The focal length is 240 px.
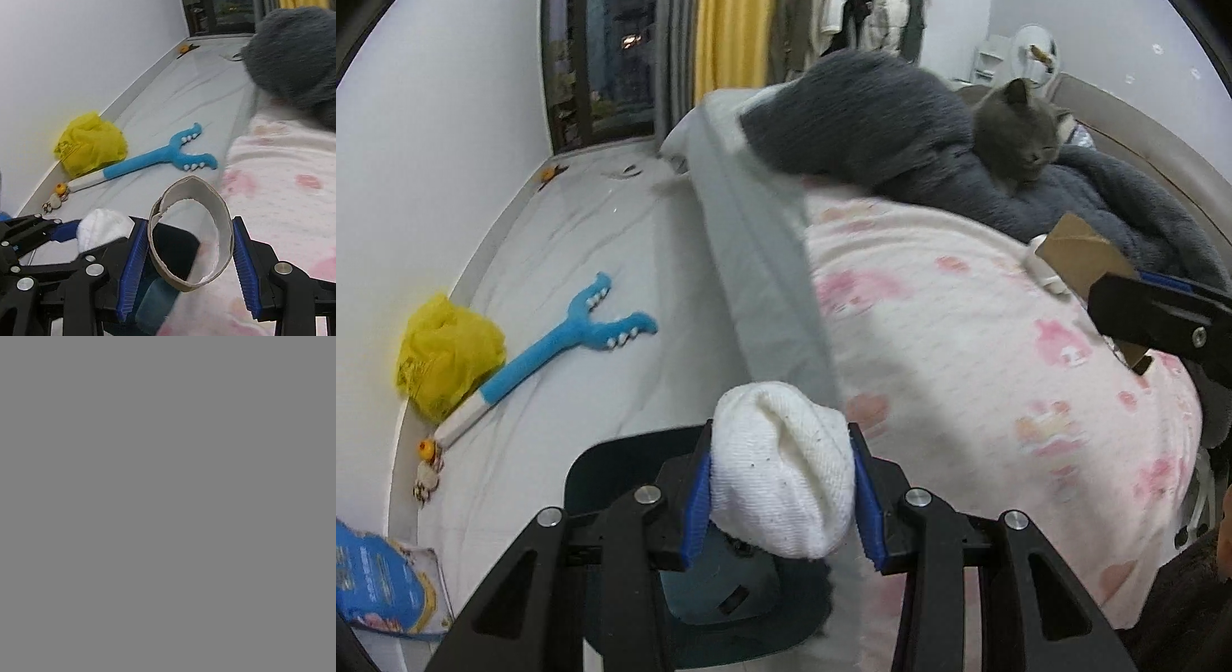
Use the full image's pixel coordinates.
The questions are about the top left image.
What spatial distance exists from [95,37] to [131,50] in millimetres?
343

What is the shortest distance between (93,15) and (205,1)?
1.345 metres

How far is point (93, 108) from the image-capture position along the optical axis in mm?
1209

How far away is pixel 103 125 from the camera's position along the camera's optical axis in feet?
3.612

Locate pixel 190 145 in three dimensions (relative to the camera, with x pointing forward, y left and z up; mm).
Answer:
(1032, -97, 97)

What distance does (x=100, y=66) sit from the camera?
120.5cm

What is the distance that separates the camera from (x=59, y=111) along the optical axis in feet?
3.352

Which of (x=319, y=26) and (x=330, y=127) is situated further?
(x=330, y=127)

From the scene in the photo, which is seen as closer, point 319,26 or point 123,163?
point 319,26

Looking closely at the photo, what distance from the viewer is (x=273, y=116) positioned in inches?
12.28

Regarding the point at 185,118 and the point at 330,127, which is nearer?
the point at 330,127

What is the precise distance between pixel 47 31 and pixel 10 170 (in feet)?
2.025

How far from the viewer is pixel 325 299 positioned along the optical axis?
0.191 ft

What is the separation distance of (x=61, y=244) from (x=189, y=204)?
1.653 feet

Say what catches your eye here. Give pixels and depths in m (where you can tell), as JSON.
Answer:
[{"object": "yellow plastic bag", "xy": [91, 145], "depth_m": 0.982}, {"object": "pink blanket", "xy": [308, 210], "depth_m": 0.196}, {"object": "blue toy", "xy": [158, 159], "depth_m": 0.976}, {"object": "dark fleece blanket", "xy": [327, 64], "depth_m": 0.218}, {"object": "cardboard tube", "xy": [191, 234]}]

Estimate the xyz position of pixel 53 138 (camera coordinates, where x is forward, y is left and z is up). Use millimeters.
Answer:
(1012, 527, 127)

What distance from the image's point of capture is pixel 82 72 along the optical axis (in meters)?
1.101

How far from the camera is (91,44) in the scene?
1.113 meters
